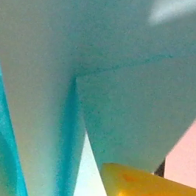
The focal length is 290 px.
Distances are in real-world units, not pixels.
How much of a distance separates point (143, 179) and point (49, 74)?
0.044 metres

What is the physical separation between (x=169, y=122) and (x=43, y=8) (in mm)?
62

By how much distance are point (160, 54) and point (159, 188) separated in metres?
0.047

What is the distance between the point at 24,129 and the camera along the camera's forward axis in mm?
103

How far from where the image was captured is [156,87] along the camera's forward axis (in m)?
0.109

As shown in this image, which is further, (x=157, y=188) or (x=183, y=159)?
(x=183, y=159)

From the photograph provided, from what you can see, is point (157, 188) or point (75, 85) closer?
point (157, 188)

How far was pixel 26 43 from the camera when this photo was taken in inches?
3.73

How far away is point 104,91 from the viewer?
10.6cm

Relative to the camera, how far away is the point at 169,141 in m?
0.117

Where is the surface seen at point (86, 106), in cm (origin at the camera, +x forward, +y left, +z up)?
(10.6, 0.4, -0.3)

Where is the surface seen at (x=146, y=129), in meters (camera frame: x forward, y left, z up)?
(0.113, -0.017, -0.012)

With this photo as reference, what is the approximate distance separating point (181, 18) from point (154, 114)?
35 millimetres

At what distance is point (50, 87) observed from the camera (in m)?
0.101

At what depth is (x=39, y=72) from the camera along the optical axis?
99mm

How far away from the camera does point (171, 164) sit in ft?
0.399

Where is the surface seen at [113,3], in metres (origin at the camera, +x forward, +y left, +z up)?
(0.096, -0.005, 0.031)

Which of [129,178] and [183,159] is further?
[183,159]

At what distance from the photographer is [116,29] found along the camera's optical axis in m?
0.099
